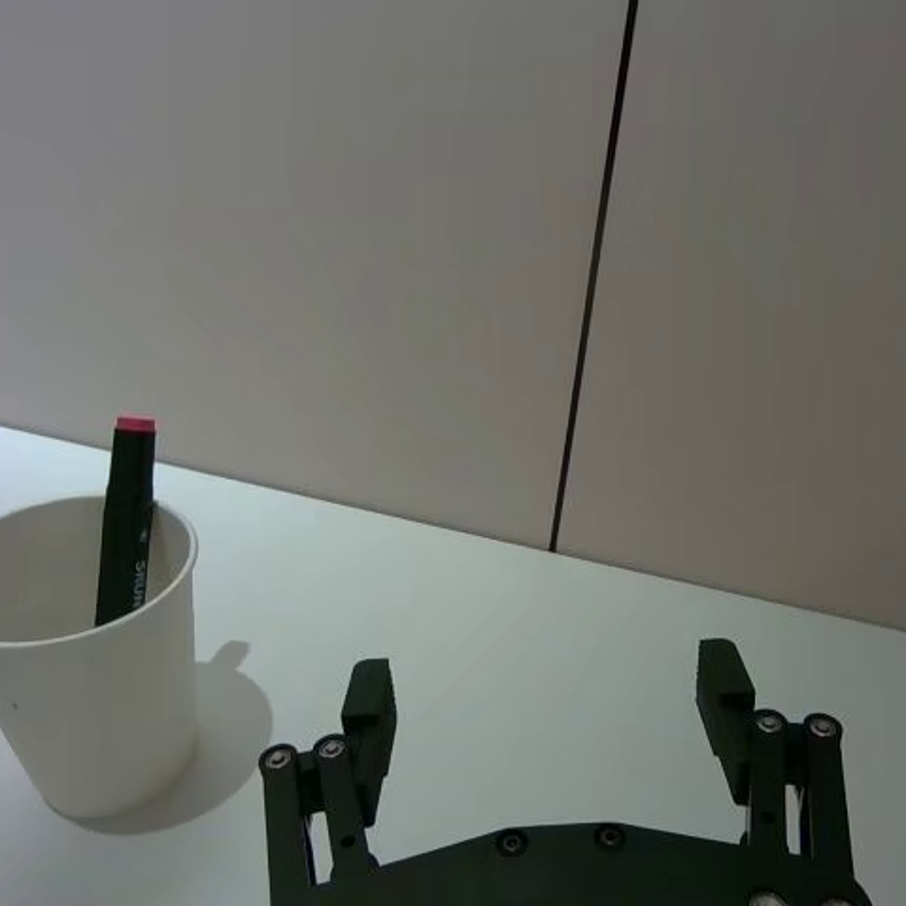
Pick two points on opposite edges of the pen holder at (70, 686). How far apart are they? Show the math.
Physical size ≈ 13.2 cm
Edges: (63, 499), (63, 814)
Size in pixels = 814 - 499 = 315 px
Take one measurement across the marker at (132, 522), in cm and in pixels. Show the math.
Physical size ≈ 1.9 cm
Edges: (102, 520), (151, 524)
Size in pixels = √((151 - 102)² + (524 - 520)²) = 49 px
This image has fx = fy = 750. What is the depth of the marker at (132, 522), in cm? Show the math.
Distance from the camera = focal length × physical size / size in pixels = 750 × 1.9 / 49 = 29.1 cm
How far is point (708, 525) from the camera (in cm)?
46.6
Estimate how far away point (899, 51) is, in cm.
32.2
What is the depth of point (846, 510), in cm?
43.7
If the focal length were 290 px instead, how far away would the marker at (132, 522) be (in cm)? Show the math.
Distance from the camera = focal length × physical size / size in pixels = 290 × 1.9 / 49 = 11.2 cm
